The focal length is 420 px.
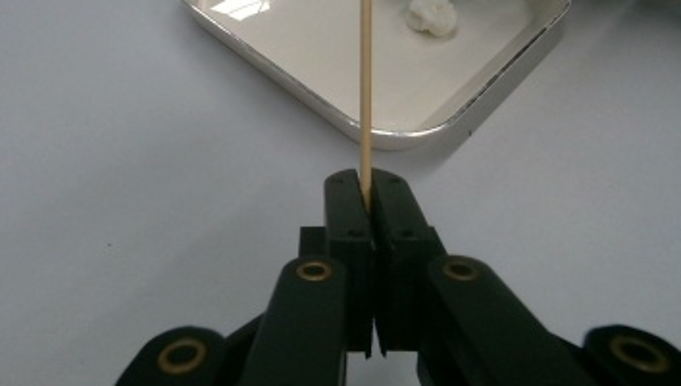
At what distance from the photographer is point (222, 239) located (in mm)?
142

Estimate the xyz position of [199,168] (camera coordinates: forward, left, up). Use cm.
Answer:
(15.5, 5.4, 0.9)

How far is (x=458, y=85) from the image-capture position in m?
0.19

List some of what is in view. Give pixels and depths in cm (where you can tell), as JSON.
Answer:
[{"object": "tray", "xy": [324, 37], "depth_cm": 19.5}, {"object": "thin wooden skewer", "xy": [366, 66]}]

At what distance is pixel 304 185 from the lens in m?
0.15

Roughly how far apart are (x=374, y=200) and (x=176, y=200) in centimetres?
8.6

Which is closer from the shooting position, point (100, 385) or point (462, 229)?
point (100, 385)

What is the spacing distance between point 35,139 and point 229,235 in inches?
3.48

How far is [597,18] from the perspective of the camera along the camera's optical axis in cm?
22.5

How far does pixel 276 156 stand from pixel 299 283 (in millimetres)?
99

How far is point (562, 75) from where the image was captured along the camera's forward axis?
0.20m

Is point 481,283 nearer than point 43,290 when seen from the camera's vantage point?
Yes

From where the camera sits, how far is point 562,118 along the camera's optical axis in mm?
185

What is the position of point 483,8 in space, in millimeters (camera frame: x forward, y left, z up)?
(217, -74, 96)

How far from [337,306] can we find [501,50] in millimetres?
179

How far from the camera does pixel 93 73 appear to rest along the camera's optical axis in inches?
6.83

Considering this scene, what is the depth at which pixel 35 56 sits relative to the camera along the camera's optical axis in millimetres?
176
